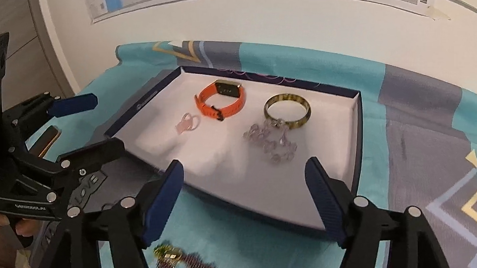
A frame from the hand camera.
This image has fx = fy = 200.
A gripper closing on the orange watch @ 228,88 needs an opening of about 6.7 cm.
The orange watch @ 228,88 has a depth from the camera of 29.4 cm.
